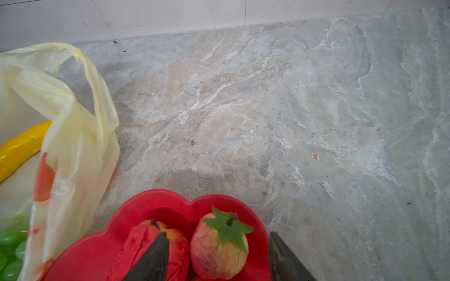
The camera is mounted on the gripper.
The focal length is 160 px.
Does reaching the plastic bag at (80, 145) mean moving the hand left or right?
Left.
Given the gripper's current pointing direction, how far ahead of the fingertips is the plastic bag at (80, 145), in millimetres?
Roughly 101 millimetres.
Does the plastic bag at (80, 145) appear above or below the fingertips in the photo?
Above.
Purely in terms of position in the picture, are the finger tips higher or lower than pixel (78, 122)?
Lower.
